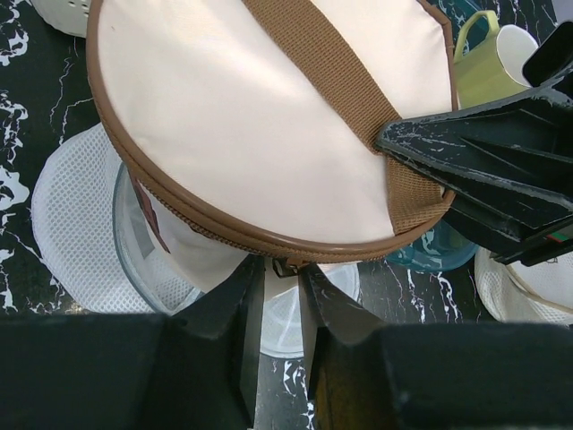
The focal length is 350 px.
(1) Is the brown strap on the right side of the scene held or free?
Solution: The brown strap appears to be held by a black gripper.
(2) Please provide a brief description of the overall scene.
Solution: A cream-coloured bag with brown trim is held above a black surface with white marbling. Black gripper parts are visible at the bottom and right of the view. Around the bag are a yellow-green mug, white textured items, a clear container and teal plastic.
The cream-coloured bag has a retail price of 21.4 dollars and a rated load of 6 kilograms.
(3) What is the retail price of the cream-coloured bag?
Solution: 21.4 dollars
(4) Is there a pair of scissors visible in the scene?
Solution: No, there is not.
(5) Say the depth of the brown strap @ (313, 63). Answer in metres. Answer in JSON.
Solution: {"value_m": 0.146}
(6) Camera distance of pixel (473, 138)? Answer in metres. Answer in JSON.
Solution: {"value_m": 0.152}
